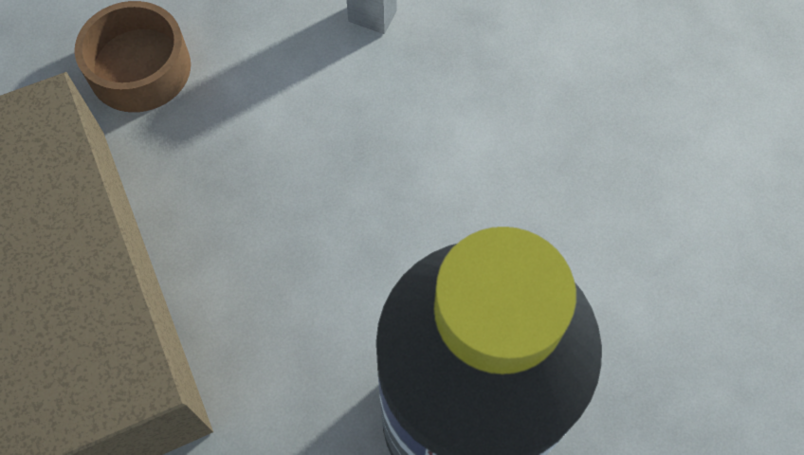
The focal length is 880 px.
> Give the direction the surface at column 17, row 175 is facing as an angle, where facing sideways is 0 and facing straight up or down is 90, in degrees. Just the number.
90
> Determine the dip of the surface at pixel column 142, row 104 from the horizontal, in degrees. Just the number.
89
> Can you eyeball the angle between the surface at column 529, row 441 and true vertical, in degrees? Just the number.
31
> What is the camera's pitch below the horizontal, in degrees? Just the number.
66
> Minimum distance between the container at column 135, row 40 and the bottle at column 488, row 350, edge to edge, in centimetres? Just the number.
14.6
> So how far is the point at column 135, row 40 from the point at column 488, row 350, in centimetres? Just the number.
25.3
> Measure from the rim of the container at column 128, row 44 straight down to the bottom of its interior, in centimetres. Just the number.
1.5
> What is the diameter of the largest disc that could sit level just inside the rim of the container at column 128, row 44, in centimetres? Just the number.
3.7
